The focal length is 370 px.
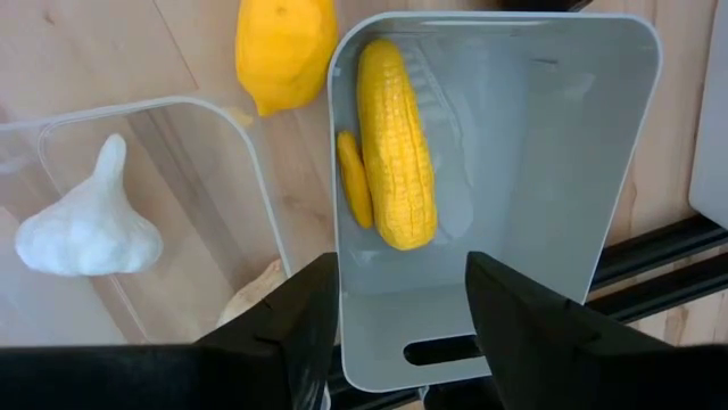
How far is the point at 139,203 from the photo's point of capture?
221 mm

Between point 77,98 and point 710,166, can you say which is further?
point 710,166

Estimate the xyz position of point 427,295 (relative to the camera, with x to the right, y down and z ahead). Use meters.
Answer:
(0.045, 0.066, 0.276)

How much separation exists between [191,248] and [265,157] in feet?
0.26

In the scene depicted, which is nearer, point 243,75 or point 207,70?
point 243,75

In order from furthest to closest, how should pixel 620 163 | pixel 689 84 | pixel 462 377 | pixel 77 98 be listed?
1. pixel 689 84
2. pixel 462 377
3. pixel 77 98
4. pixel 620 163

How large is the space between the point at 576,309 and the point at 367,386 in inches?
6.27

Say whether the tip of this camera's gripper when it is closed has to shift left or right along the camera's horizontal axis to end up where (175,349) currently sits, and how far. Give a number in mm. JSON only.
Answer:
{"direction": "left", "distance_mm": 29}

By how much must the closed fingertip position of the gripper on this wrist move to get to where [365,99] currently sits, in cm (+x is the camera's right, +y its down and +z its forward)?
(-1.1, -7.6, 8.5)

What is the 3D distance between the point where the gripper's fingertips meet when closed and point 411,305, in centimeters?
17.0

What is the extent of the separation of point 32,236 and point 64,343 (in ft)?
0.43

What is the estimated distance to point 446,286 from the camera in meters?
0.28

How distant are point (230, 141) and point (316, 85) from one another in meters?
0.07

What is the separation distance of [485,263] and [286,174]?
15.9cm

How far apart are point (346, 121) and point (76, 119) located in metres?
0.14

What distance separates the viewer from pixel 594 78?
17.2 centimetres

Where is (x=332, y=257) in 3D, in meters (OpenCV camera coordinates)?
(-0.010, 0.014, 0.101)

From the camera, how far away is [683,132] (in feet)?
0.87

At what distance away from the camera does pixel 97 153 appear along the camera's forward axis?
0.20m

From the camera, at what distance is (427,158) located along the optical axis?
20.5cm

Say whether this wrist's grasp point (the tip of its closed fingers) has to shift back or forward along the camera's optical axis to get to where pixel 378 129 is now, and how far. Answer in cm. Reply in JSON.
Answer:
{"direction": "forward", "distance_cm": 8.5}

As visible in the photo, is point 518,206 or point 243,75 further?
point 518,206

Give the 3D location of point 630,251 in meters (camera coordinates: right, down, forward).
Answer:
(0.212, 0.035, 0.293)

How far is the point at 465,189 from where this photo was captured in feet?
0.82

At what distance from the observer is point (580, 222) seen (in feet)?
0.64

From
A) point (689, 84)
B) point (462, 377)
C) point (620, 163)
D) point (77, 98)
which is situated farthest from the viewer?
point (689, 84)

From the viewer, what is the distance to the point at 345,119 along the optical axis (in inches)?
8.51
